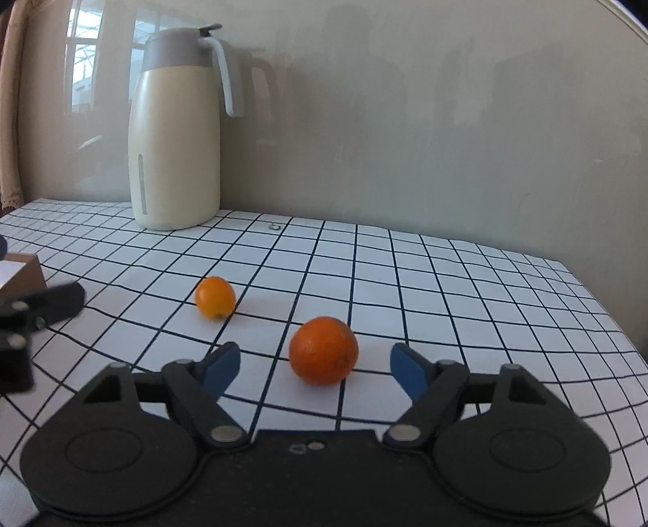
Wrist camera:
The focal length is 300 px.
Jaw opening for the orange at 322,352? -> 4.0 centimeters wide.
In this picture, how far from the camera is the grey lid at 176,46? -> Roughly 25.6 centimeters from the viewpoint.
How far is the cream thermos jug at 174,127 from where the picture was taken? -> It's roughly 30.3 centimeters from the lens.
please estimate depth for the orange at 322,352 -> About 16.5 centimeters.
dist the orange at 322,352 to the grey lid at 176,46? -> Around 37.6 centimeters.
